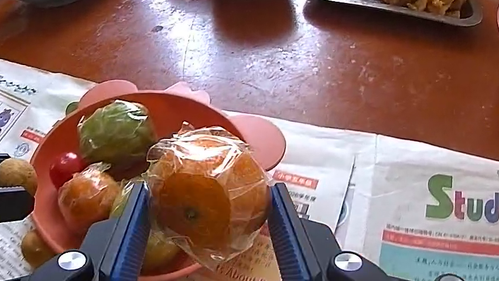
**Can you estimate how far the tomato at (68,163) is from the plastic-wrapped orange at (208,185) in mm? A rough figure will do. Answer in a sentence.**
The distance of the plastic-wrapped orange at (208,185) from the tomato at (68,163) is about 150 millimetres.

**Can I get the width of the plastic-wrapped orange at (208,185) in mm? A rough figure will do. Answer in a sentence.**
A gripper closing on the plastic-wrapped orange at (208,185) needs an opening of about 36 millimetres.

**Tell me the distance from the camera to the tomato at (68,163). [mm] A rough figure will do. Answer in a sentence.**
The distance between the camera and the tomato at (68,163) comes out to 219 millimetres.

